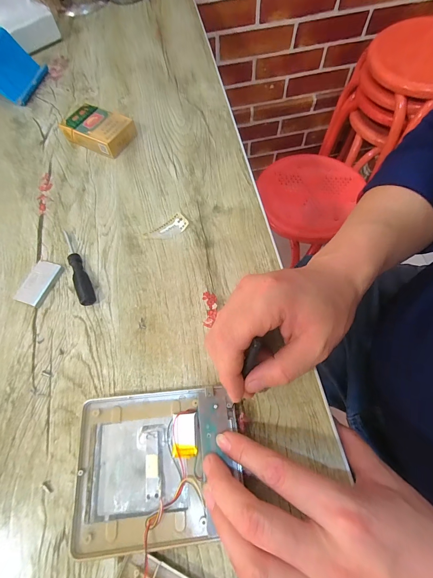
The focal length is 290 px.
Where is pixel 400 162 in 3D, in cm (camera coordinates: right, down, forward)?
(20.1, -13.8, 31.8)

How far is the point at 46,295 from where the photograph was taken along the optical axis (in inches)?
12.13

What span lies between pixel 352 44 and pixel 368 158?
35.5cm

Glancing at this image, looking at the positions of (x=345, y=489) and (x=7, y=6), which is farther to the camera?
(x=7, y=6)

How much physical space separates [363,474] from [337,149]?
4.320 feet

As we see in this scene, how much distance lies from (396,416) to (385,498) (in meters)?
0.158

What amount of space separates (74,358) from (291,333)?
0.204 metres

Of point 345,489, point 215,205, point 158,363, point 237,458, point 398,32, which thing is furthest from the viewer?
point 398,32

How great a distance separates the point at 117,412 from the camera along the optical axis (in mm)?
243

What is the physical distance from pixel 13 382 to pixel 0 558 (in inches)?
5.03

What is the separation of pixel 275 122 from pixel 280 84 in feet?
0.441

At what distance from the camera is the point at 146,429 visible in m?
0.246

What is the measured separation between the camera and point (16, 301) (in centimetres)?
30.8

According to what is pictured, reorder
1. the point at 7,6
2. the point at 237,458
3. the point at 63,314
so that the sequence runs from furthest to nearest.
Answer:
the point at 7,6
the point at 63,314
the point at 237,458

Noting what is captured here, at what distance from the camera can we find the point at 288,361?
207 mm

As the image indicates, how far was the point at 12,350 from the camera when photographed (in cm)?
28.4

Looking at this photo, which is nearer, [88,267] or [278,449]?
[278,449]

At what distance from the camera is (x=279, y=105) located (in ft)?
3.274

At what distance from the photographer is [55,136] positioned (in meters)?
0.419

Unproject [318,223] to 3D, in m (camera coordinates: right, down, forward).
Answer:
(0.248, -0.158, 0.707)

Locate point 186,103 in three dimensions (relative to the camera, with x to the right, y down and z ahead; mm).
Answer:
(-46, -279, 437)

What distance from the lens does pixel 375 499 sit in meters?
0.180

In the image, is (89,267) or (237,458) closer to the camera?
(237,458)
